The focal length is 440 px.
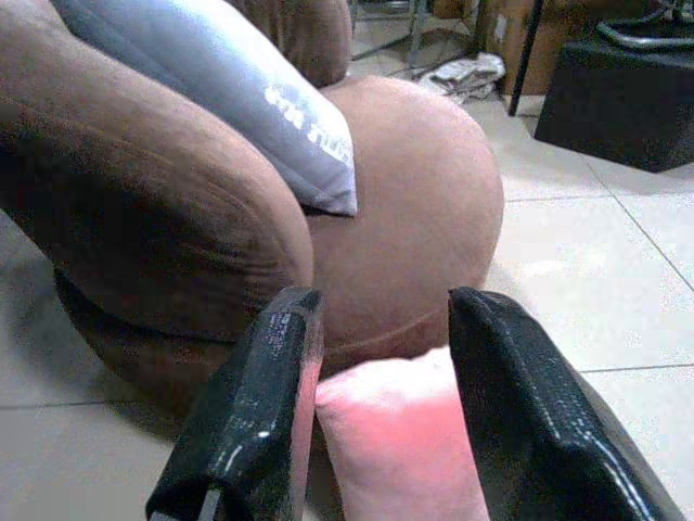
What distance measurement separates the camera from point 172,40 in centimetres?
45.8

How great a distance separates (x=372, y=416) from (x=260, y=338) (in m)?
0.443

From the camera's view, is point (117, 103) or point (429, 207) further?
point (429, 207)

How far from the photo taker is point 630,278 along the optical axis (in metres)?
1.075

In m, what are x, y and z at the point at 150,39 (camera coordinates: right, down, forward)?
(-0.202, -0.223, 0.445)

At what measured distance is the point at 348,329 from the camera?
0.551 metres

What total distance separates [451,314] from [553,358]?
0.035 metres

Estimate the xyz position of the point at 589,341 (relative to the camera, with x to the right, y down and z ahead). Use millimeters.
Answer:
(514, 173, 946)

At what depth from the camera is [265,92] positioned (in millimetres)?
532

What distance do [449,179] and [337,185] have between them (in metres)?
0.190

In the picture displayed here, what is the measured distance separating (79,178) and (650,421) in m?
0.978

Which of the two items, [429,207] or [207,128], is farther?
[429,207]

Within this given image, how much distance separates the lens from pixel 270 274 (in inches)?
17.09

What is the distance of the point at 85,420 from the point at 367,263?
66.5 centimetres

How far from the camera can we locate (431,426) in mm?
492

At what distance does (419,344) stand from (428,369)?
0.271 feet

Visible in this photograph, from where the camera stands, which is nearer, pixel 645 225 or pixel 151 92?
pixel 151 92

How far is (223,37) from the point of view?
49.6 centimetres

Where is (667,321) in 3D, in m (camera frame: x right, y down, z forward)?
(0.710, 0.136, 0.984)

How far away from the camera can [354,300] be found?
560 mm

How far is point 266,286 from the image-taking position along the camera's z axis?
0.445 meters

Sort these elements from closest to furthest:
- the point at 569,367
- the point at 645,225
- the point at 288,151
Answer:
1. the point at 569,367
2. the point at 288,151
3. the point at 645,225

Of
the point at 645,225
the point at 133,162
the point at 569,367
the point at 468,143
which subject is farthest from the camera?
the point at 645,225
